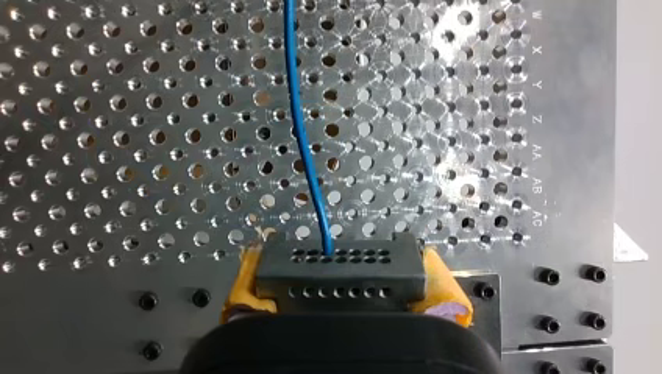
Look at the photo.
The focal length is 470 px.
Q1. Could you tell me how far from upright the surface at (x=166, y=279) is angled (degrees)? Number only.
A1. 90

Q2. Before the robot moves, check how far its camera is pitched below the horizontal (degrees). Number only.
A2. 85

